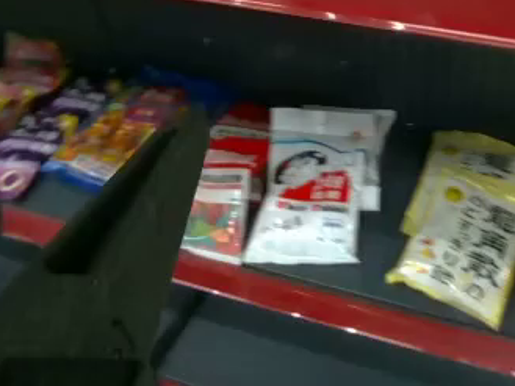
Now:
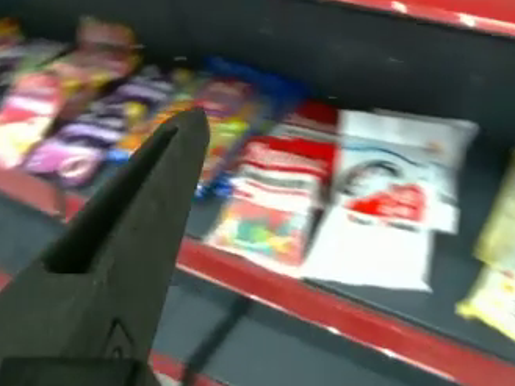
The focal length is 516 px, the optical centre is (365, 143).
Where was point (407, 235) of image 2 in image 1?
[336, 215]
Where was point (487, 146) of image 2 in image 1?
[403, 129]
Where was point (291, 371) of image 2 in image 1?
[244, 362]
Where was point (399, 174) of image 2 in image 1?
[327, 162]
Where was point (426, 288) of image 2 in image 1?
[354, 261]
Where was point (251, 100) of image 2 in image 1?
[183, 105]
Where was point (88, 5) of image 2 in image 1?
[10, 21]
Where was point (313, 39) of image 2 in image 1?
[240, 44]
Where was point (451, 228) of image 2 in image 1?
[375, 206]
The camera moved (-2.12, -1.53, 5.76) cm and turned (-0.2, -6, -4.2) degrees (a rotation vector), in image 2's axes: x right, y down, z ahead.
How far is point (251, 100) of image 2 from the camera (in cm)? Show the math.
In image 1: (183, 105)
Lens distortion: small
Without the rotation = (183, 105) rotated by (0.2, 6, 4.2) degrees = (245, 93)
Shift in y = 93 - 100 = -7 px, too small to triangulate
Depth by eye ≈ 73.5 cm
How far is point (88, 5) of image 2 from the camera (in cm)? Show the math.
In image 1: (10, 21)
Lens distortion: small
Without the rotation = (10, 21) rotated by (0.2, 6, 4.2) degrees = (93, 4)
Shift in x = 93 - 88 = 5 px, too small to triangulate
Depth by eye ≈ 87.7 cm
